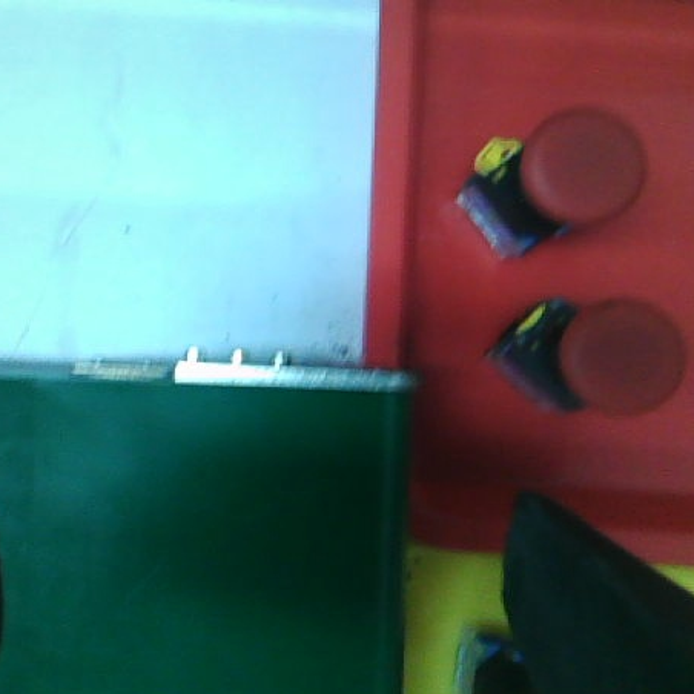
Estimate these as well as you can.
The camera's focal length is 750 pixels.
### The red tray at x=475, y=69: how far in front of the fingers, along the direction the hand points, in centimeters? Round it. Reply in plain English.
The along-axis distance from the fingertips to the red tray at x=475, y=69 works out to 23 cm.

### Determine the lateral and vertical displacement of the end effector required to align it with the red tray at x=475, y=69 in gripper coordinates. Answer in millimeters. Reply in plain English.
To line the gripper up with the red tray at x=475, y=69 in its own frame, it should move 87 mm right and 69 mm up.

